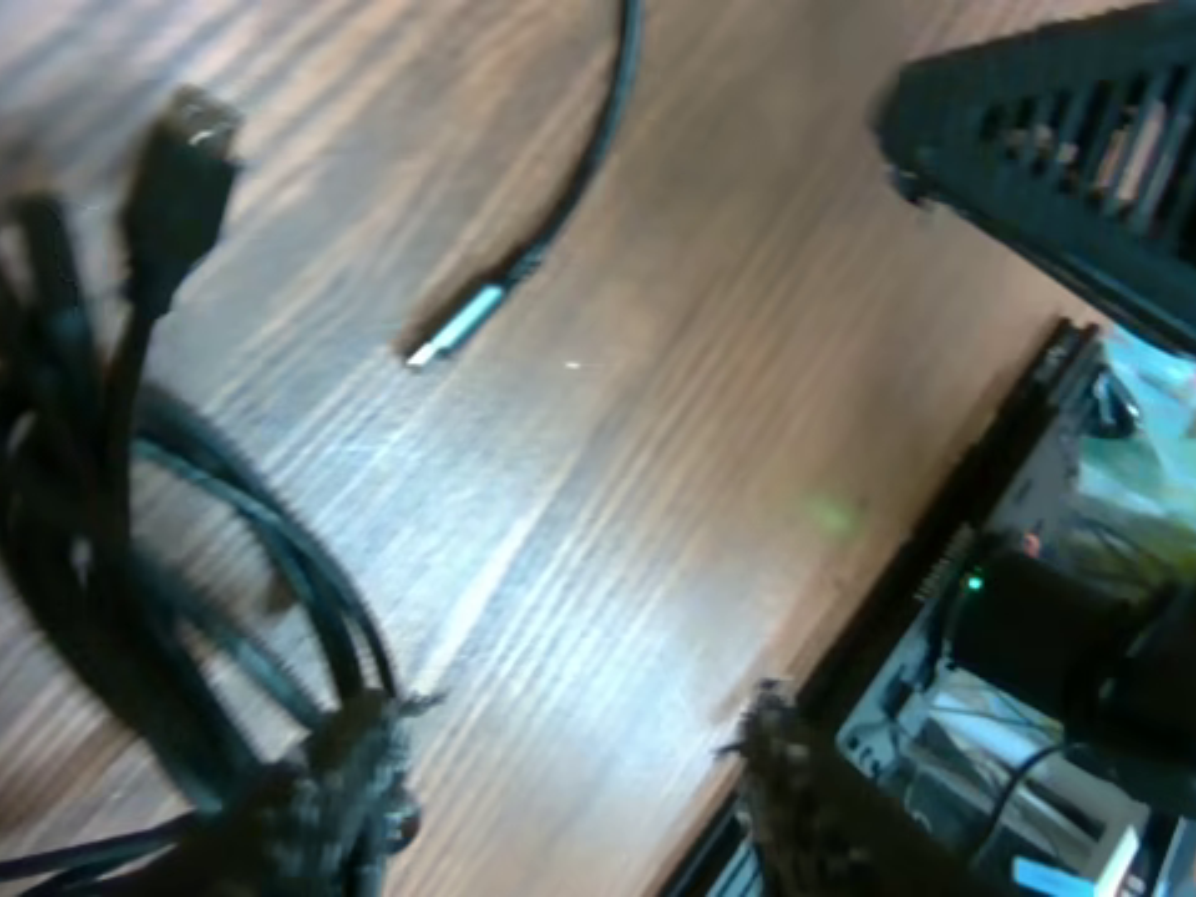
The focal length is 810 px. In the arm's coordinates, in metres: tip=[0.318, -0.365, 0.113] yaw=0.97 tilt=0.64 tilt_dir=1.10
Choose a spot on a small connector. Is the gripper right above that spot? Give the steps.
Small connector: pixel (178, 195)
Going straight down, the gripper lands at: (268, 436)
Offset right in the image ≈ -0.012 m
Offset up in the image ≈ 0.054 m
Image right, in the arm's axes = (cos(yaw), sin(yaw)) = (cos(0.97), sin(0.97)) = (0.565, 0.825)
Image up, in the arm's axes = (-sin(yaw), cos(yaw)) = (-0.825, 0.565)
Move = offset right × image right + offset up × image up = -0.012 × (0.565, 0.825) + 0.054 × (-0.825, 0.565) = (-0.051, 0.021) m
New position = tip + move = (0.318, -0.365) + (-0.051, 0.021) = (0.267, -0.344) m
Distance to move = √((-0.051)² + 0.021²) = 0.055 m
Lined up (within 0.02 m)? 0.055 ≥ 0.02, so no
